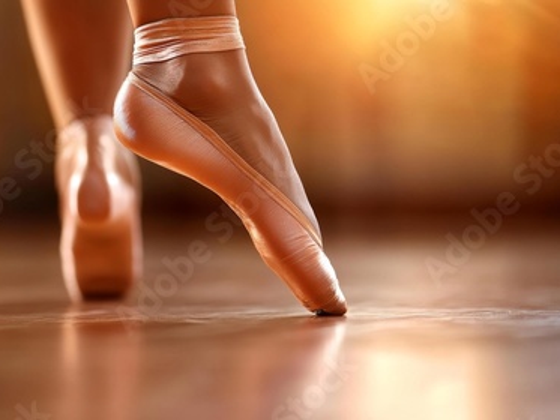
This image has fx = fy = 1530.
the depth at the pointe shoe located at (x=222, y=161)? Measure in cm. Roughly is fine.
approx. 116cm
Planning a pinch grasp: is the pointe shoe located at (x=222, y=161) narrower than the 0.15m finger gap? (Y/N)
Y
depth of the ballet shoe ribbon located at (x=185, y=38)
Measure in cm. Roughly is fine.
approx. 116cm
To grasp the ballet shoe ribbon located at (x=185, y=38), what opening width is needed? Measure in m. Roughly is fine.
approx. 0.03m
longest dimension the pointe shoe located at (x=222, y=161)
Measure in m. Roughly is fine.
approx. 0.27m
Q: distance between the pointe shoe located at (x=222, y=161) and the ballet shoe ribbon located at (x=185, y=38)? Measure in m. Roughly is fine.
approx. 0.10m
